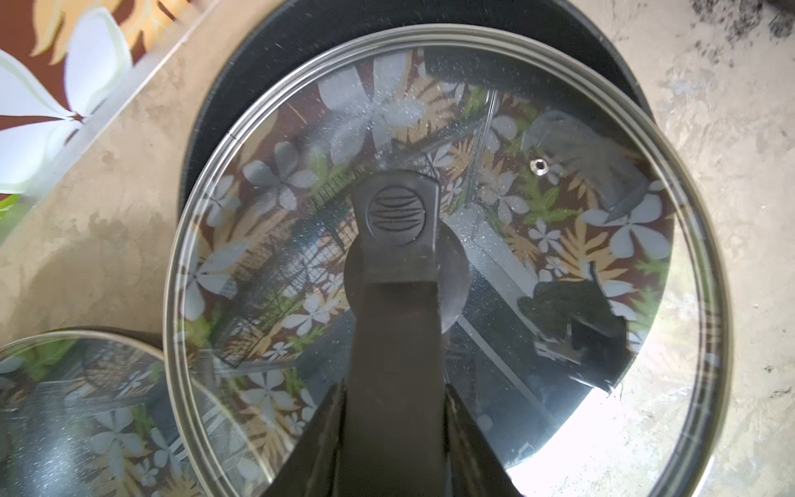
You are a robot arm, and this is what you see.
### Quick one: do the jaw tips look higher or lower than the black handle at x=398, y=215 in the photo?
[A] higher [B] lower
[B]

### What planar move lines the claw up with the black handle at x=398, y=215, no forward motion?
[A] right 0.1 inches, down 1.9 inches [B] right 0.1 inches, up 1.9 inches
[B]

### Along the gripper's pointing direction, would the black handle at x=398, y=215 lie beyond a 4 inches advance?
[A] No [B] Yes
[A]

